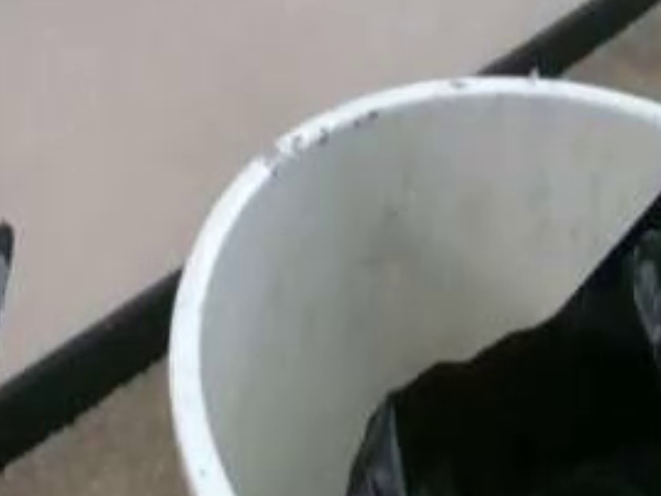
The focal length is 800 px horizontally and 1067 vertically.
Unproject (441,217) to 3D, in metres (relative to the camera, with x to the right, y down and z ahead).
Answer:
(0.050, -0.011, 0.375)

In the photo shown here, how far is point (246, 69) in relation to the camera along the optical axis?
1.989 ft

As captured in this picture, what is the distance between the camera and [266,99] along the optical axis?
2.086ft

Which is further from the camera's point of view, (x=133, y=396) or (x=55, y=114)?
(x=133, y=396)

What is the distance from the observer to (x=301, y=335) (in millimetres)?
352

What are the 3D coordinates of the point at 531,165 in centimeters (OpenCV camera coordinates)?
(9.1, -2.8, 37.3)

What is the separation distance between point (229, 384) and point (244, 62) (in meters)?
0.333

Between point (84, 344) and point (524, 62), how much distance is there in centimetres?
52.4

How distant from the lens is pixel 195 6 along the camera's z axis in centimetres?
54.5

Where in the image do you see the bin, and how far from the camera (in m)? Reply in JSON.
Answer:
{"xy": [436, 239], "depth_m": 0.379}

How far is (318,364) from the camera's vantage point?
14.46 inches

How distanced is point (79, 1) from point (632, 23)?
0.751 m

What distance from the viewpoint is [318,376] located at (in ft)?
1.212

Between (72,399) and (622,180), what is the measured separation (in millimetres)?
415

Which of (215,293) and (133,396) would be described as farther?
(133,396)

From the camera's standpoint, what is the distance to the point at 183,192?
60.7 cm

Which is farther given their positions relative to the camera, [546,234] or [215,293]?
[546,234]

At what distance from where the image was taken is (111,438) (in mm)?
597
